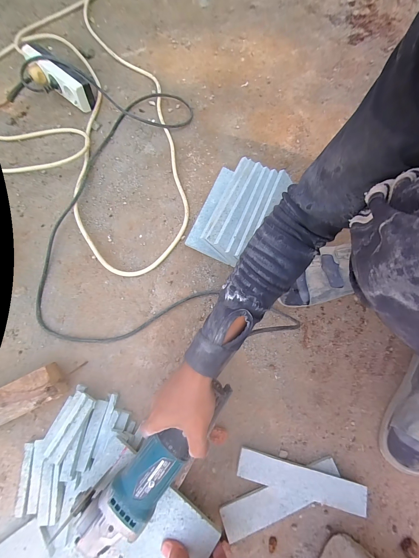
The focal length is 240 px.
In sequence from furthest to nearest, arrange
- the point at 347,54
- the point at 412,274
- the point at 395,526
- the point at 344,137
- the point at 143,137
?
the point at 347,54 → the point at 143,137 → the point at 395,526 → the point at 344,137 → the point at 412,274

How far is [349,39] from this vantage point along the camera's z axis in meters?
0.679

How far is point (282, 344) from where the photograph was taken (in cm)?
45.9

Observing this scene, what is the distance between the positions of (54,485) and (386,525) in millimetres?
533

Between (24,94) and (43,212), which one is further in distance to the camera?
(24,94)

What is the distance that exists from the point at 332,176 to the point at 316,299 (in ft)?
0.908

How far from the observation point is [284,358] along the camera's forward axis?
45.2 cm

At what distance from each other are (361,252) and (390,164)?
0.235 feet

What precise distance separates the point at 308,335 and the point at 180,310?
0.825 feet

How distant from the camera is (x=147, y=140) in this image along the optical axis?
1.908ft

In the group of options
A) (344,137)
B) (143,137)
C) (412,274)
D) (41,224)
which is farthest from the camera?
(143,137)

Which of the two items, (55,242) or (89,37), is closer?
(55,242)

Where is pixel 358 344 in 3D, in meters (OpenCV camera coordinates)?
(0.285, 0.126, 0.464)

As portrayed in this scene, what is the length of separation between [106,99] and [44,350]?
0.590 meters

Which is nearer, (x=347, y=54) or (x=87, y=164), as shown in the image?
(x=87, y=164)

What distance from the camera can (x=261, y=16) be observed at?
688 mm

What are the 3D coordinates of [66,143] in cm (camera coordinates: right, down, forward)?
(-34.1, -32.4, 57.7)

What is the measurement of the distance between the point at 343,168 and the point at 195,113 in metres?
0.538

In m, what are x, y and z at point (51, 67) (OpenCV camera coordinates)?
(-0.365, -0.488, 0.558)

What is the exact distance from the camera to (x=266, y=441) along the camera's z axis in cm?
41.6

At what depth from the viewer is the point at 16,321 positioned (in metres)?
0.464

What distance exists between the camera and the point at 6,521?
0.381 meters

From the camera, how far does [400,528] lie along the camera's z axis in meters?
0.388
